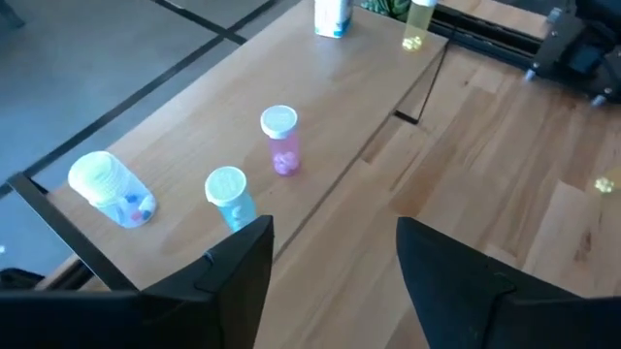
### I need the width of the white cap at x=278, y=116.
2.5 cm

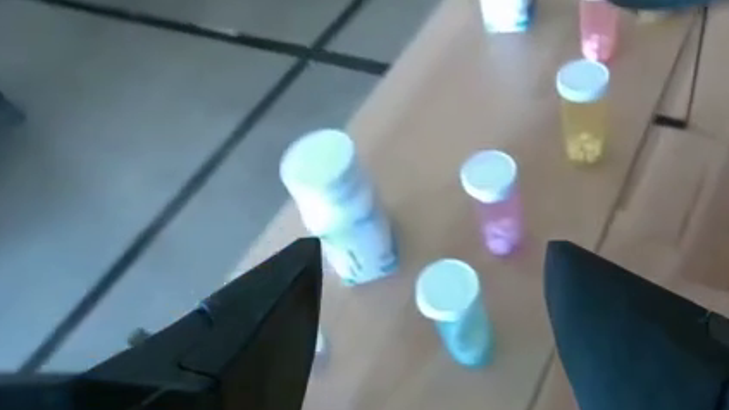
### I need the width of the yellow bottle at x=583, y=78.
2.3 cm

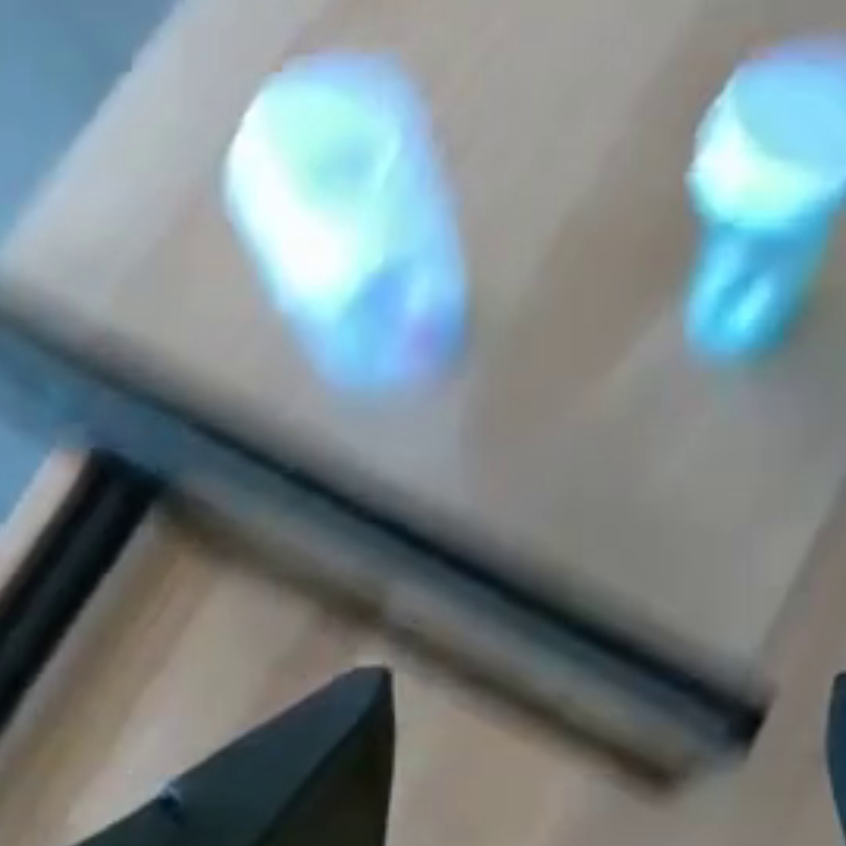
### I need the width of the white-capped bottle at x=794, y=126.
2.5 cm

